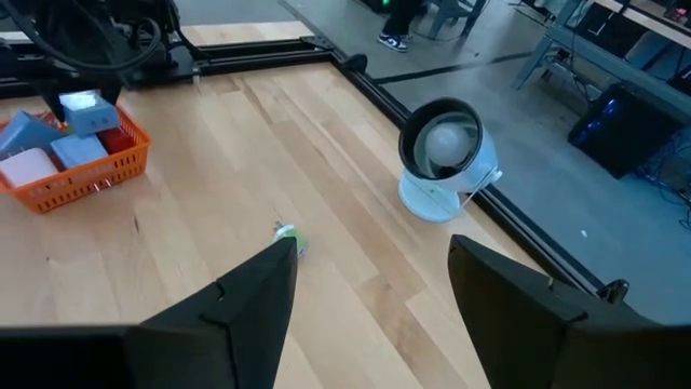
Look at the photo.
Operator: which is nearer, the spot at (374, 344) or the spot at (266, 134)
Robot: The spot at (374, 344) is closer to the camera.
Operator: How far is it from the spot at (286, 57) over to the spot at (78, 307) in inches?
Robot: The distance is about 22.8 in.
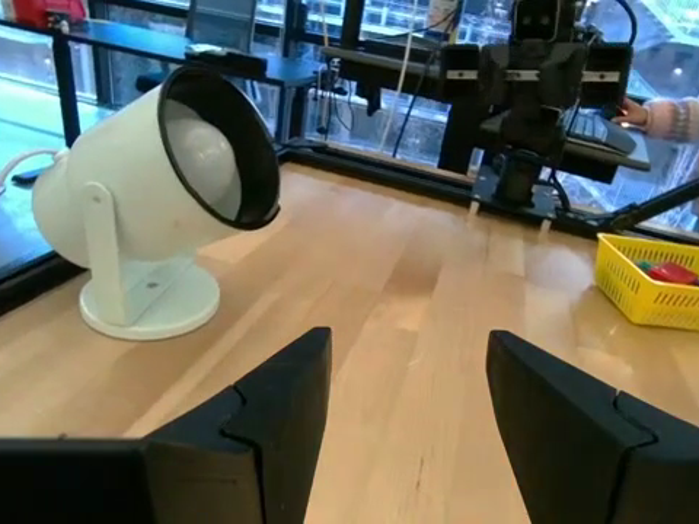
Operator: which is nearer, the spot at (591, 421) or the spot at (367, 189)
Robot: The spot at (591, 421) is closer to the camera.
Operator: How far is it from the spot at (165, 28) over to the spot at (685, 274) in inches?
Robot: The distance is about 153.0 in.
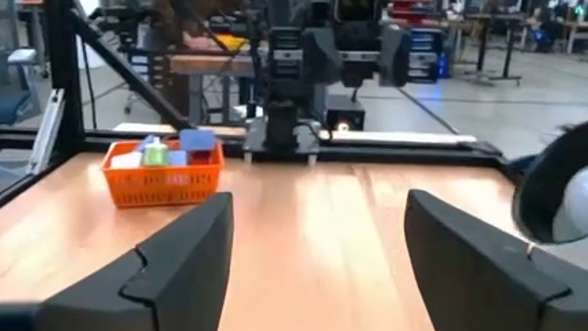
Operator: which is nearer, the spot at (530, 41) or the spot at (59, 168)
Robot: The spot at (59, 168) is closer to the camera.
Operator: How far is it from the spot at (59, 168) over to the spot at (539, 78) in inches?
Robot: The distance is about 237.1 in.
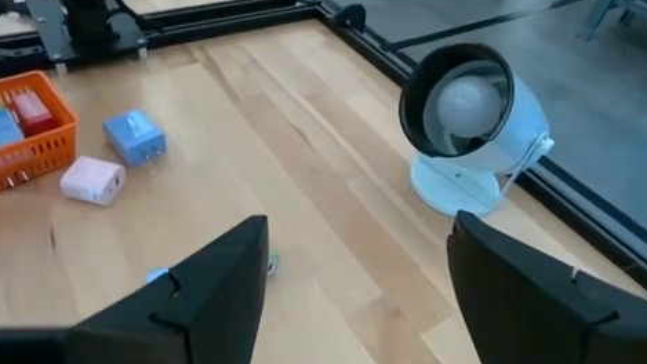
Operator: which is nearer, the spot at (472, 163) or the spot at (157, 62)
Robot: The spot at (472, 163) is closer to the camera.
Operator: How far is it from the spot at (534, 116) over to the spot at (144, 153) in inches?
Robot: The distance is about 15.8 in.
